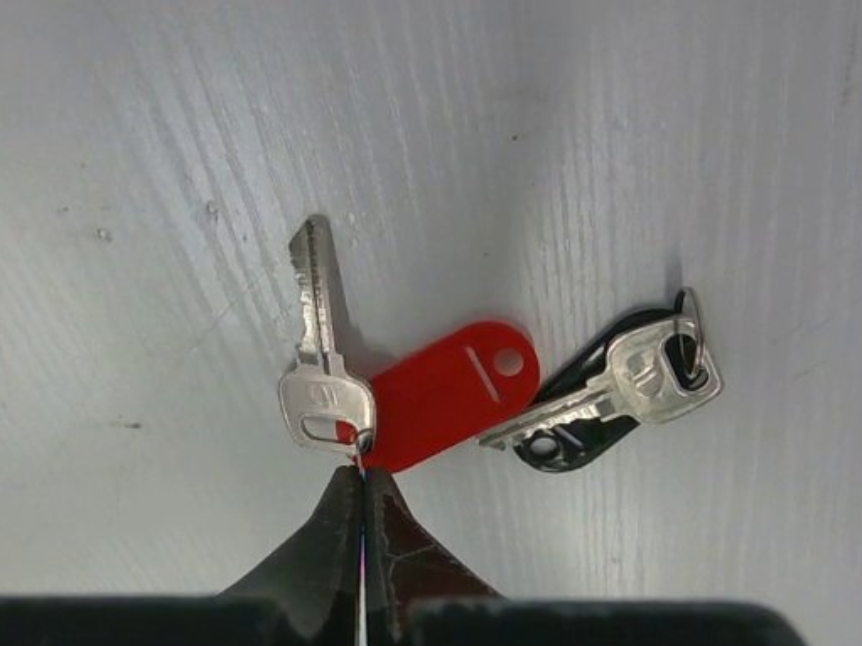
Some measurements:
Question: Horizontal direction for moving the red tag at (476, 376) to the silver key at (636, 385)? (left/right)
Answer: Right.

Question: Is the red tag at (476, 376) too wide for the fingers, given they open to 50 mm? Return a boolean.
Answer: False

